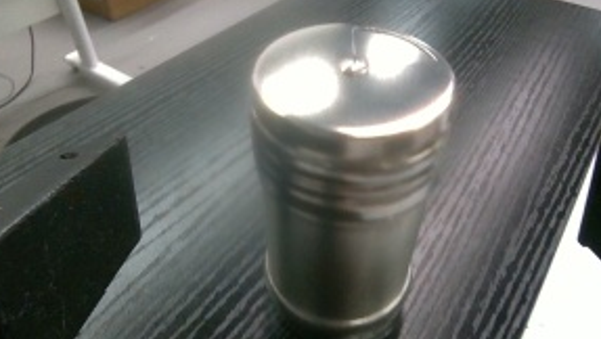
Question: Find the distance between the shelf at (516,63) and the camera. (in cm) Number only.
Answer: 23.6

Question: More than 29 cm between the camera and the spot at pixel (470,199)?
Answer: No

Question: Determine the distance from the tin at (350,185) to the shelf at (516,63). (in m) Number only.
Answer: 0.194

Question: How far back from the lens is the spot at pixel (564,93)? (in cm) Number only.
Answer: 21.7

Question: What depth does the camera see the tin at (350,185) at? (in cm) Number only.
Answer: 8.4

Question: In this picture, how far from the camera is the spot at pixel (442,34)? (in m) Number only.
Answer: 0.258

